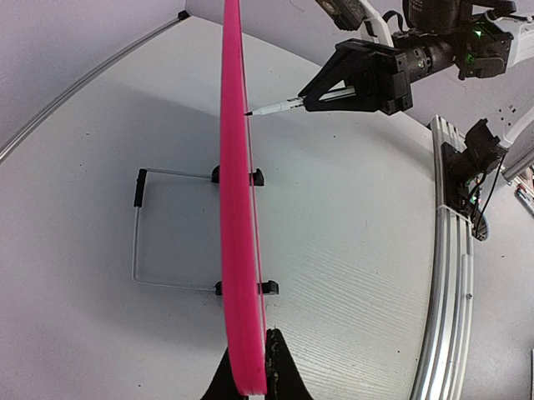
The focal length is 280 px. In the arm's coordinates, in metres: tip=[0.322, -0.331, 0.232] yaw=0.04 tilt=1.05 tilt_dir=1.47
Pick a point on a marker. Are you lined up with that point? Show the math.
Marker: pixel (292, 103)
Going straight down, the gripper lands at: (213, 353)
Offset right in the picture ≈ 0.048 m
Offset up in the picture ≈ 0.216 m
Picture right, in the arm's axes = (cos(yaw), sin(yaw)) = (cos(0.04), sin(0.04)) = (0.999, 0.040)
Picture up, in the arm's axes = (-sin(yaw), cos(yaw)) = (-0.040, 0.999)
Move = offset right · picture right + offset up · picture up = 0.048 · (0.999, 0.040) + 0.216 · (-0.040, 0.999) = (0.039, 0.218) m
Target = tip + move = (0.322, -0.331) + (0.039, 0.218) = (0.361, -0.113) m
Distance to move = √(0.039² + 0.218²) = 0.221 m
Lined up (within 0.02 m)? 0.221 ≥ 0.02, so no
